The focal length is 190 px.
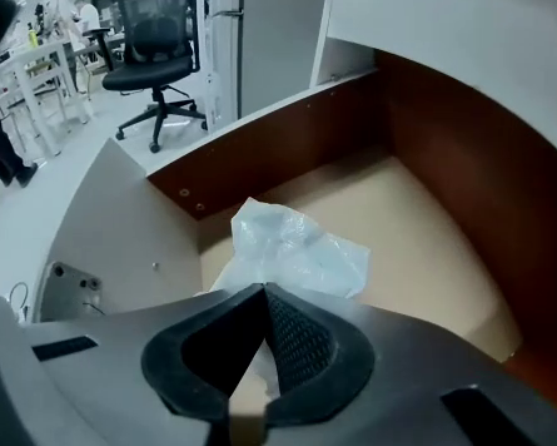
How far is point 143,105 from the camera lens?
1230mm

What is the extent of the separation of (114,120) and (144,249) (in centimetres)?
186.8

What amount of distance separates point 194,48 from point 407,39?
1308 mm

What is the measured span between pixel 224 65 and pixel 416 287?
60.1 cm

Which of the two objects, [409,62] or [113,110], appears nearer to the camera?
[409,62]

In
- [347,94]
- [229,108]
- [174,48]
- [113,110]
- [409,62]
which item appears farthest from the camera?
[113,110]

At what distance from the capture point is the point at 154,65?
0.76 m

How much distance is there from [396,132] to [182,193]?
25.8 centimetres

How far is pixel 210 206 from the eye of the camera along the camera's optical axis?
9.33 inches

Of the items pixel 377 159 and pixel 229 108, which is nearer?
pixel 377 159

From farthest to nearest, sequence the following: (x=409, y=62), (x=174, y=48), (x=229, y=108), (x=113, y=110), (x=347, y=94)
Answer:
(x=113, y=110)
(x=174, y=48)
(x=229, y=108)
(x=347, y=94)
(x=409, y=62)

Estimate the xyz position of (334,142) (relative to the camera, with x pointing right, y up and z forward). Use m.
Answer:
(0.067, 0.093, 0.203)

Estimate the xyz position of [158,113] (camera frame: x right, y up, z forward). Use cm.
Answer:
(-77.6, 67.7, 95.1)

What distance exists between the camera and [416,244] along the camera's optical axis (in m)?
0.16

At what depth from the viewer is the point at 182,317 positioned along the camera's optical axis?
0.232 ft

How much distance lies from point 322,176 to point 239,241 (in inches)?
5.52

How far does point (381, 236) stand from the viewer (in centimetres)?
17.3

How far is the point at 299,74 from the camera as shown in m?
0.46

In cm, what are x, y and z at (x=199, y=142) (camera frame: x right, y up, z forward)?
(-7.8, 7.8, 16.6)

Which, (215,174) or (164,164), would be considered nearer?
(164,164)

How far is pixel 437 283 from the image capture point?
0.454ft

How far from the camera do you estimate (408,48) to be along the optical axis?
2.42 inches

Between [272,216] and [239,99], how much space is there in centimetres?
50.5
